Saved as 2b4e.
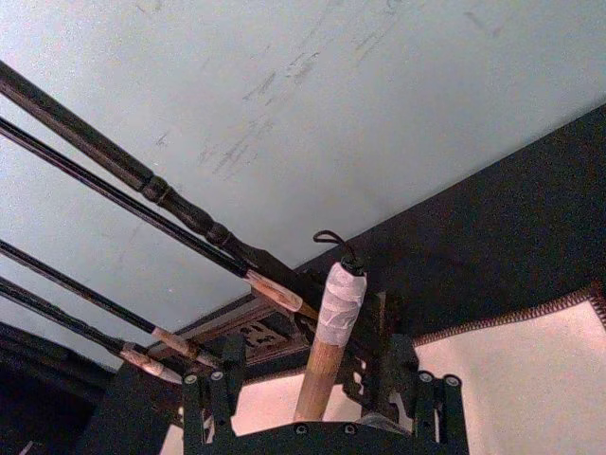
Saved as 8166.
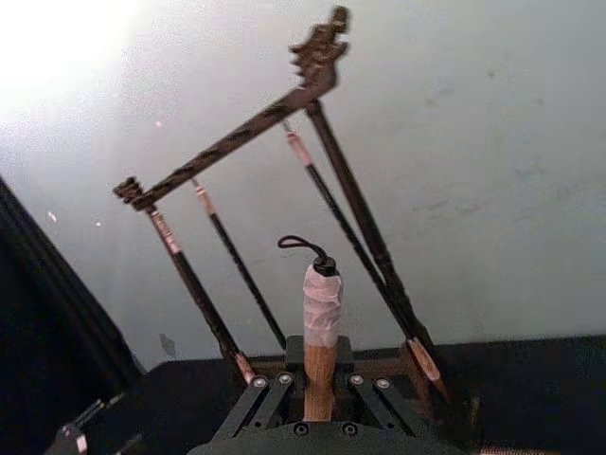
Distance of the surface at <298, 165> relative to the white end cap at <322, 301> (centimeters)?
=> around 37.2 centimeters
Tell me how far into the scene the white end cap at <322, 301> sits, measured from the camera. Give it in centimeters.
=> around 12.6 centimeters
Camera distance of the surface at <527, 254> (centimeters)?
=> around 38.5 centimeters
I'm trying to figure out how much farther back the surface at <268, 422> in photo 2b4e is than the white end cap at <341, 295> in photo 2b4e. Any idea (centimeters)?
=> around 21.0 centimeters
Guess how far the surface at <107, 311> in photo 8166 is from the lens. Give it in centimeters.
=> around 101.3 centimeters
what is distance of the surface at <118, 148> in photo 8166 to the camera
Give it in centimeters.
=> around 66.3 centimeters
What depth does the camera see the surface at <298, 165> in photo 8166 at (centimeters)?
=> around 48.3 centimeters
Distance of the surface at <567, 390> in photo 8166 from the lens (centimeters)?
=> around 33.7 centimeters
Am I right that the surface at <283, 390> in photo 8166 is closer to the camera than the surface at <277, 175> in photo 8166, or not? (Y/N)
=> Y
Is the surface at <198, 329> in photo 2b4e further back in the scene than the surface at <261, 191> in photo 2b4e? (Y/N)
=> N
